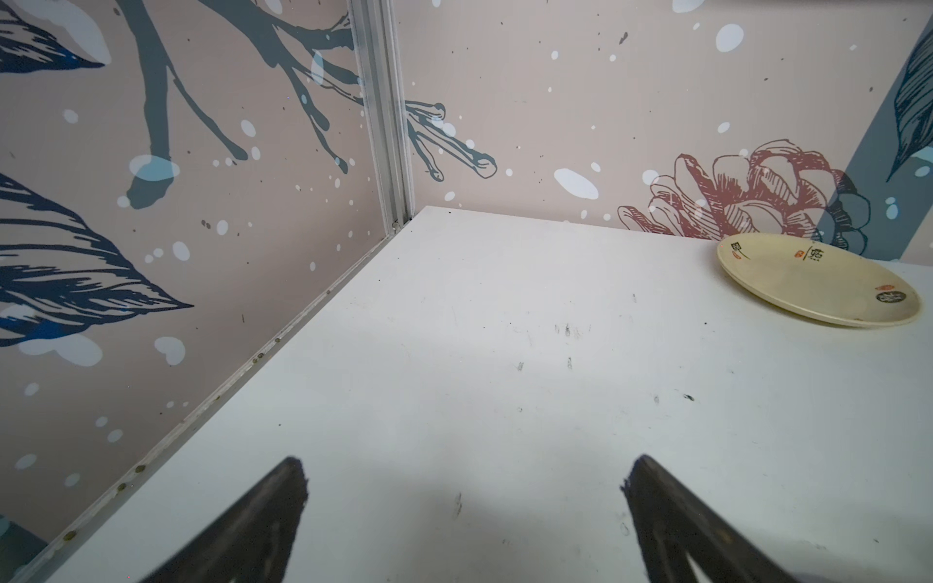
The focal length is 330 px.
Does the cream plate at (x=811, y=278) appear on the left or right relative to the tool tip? Right.
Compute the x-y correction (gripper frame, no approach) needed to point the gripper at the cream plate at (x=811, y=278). 36.2 centimeters right, 6.0 centimeters down.
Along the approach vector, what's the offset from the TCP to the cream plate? Approx. 24.4 centimeters.
